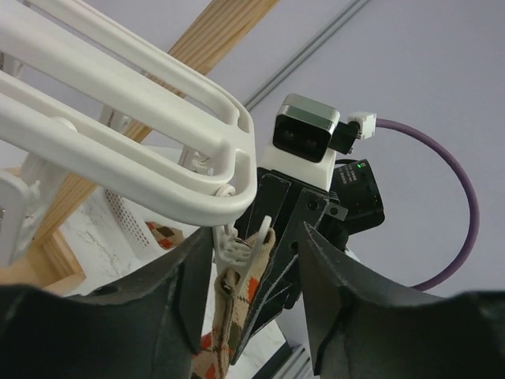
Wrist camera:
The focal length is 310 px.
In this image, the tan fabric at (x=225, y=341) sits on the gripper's left.
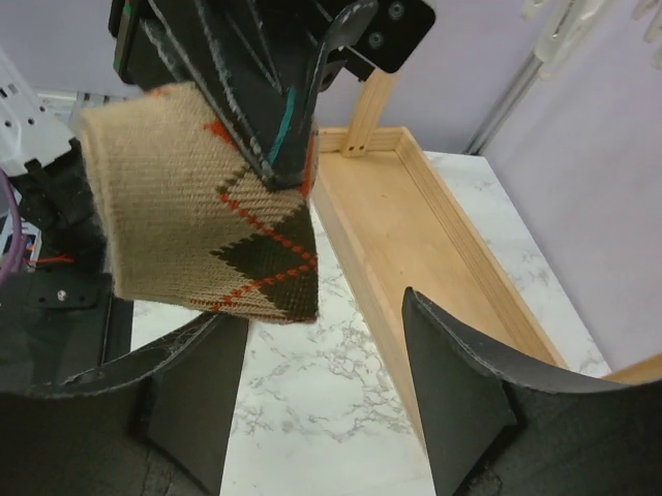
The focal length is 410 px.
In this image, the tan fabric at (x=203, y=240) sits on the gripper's left.
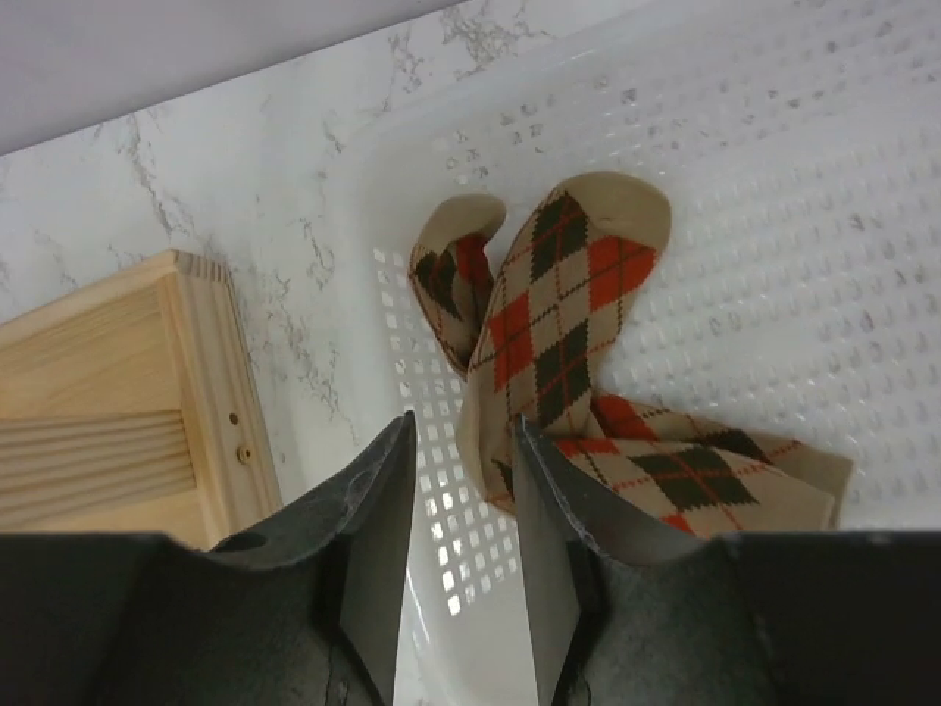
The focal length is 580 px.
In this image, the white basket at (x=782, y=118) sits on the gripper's right.
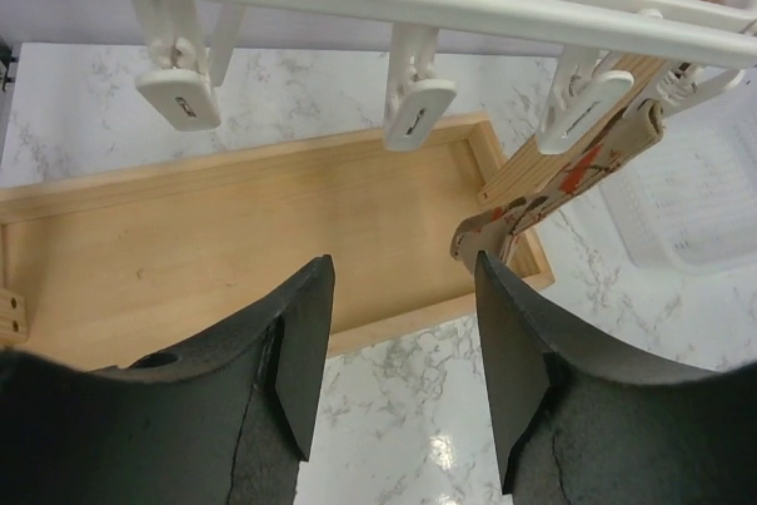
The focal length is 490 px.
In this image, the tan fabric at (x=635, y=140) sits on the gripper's right.
